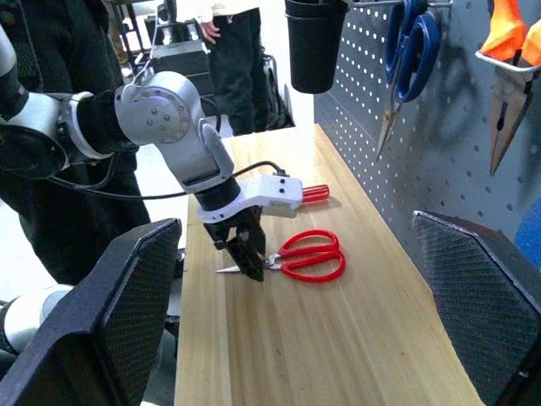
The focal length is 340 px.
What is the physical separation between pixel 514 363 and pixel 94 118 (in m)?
0.36

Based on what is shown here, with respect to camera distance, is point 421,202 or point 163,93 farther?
point 421,202

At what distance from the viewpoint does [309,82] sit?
1.563ft

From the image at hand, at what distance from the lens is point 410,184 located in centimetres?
39.6

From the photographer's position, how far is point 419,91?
0.950 feet

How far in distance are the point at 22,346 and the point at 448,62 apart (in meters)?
0.47

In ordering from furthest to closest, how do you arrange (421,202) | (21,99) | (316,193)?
(316,193)
(421,202)
(21,99)

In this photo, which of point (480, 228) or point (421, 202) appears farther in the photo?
point (421, 202)

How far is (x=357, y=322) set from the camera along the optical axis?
36.6 centimetres

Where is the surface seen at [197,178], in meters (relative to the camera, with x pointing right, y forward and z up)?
(-0.077, 0.362, 0.026)

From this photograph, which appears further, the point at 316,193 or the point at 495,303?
the point at 316,193

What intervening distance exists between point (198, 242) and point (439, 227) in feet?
1.46

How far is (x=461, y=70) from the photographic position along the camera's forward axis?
264 mm

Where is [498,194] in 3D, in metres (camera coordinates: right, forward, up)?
(0.169, 0.256, 0.006)

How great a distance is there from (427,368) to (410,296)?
0.08m

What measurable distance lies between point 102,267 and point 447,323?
8.3 cm

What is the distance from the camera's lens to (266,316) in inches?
15.25

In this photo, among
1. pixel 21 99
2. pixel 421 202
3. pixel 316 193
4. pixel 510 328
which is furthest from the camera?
pixel 316 193

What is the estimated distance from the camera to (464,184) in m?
0.29

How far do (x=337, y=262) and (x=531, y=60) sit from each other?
301 mm

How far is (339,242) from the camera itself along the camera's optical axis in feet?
1.52

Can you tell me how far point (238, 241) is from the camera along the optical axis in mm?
403

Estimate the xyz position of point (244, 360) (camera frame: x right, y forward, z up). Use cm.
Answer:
(-2.7, 34.8, -16.0)
